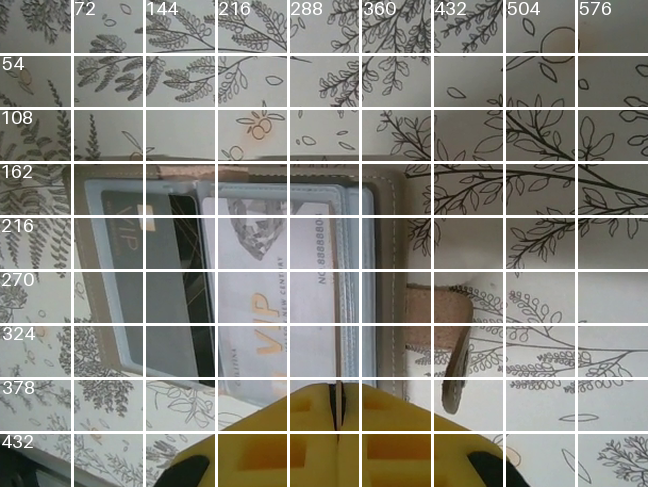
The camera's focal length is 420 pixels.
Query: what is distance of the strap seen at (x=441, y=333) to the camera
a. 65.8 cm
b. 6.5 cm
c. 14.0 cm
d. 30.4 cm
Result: c
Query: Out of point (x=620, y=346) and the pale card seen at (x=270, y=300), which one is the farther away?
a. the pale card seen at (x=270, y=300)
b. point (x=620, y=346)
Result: a
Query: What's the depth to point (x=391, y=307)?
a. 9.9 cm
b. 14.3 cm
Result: b
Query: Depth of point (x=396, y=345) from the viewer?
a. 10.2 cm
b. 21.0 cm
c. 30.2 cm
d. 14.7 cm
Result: d
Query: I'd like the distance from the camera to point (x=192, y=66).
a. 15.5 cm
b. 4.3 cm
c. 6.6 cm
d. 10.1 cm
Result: a
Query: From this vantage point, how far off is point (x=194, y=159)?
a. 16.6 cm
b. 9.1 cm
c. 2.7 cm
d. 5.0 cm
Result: a
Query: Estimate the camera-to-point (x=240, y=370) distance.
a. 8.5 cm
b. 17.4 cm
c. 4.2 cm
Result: b
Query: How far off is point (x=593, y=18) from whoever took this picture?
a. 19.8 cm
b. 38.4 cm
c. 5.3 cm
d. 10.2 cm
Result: d
